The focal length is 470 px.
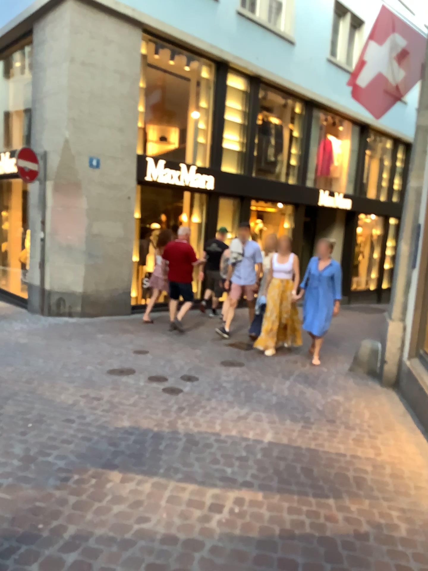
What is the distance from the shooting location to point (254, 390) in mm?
4465

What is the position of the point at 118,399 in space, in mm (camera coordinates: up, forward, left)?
(-999, 3885, 791)

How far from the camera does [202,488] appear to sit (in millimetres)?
2539

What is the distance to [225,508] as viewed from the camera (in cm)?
236

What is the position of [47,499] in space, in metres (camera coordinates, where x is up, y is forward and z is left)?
(-1.09, 2.31, 0.82)

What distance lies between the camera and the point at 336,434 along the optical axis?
3457mm

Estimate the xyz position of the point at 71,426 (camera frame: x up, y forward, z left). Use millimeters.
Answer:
(-1020, 3244, 986)

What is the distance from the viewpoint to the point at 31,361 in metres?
4.80

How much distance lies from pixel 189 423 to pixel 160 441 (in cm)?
41

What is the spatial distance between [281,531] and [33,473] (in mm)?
1361

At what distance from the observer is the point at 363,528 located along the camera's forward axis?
88.7 inches

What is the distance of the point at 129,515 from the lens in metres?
2.23

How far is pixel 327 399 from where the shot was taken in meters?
4.32

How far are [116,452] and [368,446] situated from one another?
5.71ft

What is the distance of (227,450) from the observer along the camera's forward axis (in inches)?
120
